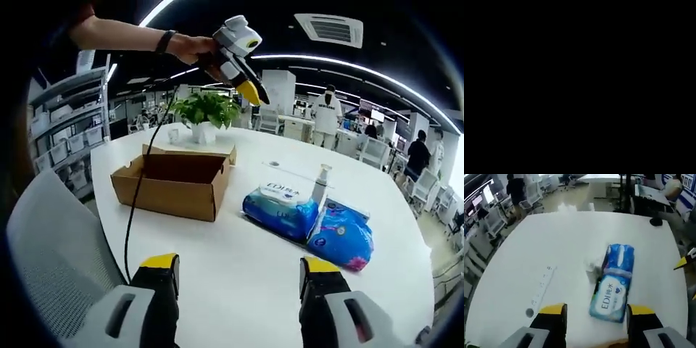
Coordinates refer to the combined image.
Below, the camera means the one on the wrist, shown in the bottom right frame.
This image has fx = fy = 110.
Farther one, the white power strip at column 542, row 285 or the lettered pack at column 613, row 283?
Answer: white power strip
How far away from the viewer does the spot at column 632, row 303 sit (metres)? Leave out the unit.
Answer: 0.309
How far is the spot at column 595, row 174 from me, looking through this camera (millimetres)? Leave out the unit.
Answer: 1793
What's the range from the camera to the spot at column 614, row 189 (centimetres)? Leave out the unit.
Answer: 297.4
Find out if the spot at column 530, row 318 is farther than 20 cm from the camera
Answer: Yes.
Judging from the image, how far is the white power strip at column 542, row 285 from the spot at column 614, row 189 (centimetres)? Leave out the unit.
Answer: 382.2
